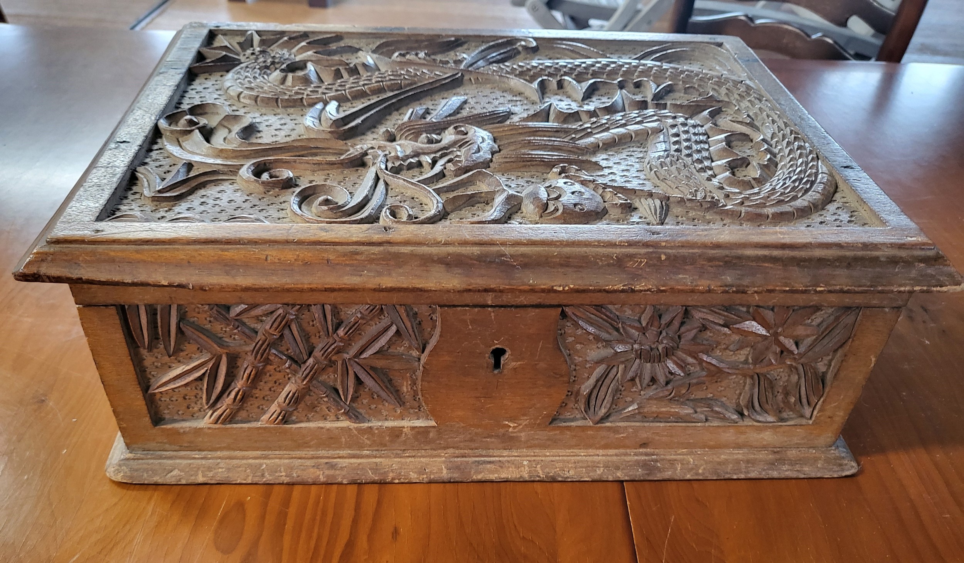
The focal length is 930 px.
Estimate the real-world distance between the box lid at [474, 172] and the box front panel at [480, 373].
roughly 8.7 centimetres

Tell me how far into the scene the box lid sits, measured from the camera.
It's about 40.6 centimetres away.

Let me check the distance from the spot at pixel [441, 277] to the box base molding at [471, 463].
10.3 centimetres or so.

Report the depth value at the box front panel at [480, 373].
38.9 centimetres, roughly.

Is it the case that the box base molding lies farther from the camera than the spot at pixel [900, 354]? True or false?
False.

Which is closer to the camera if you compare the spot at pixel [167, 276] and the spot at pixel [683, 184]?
The spot at pixel [167, 276] is the nearer one.

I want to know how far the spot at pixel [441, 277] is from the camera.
Maybe 35.3 centimetres.

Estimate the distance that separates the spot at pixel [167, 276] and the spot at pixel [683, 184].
approx 21.5 centimetres

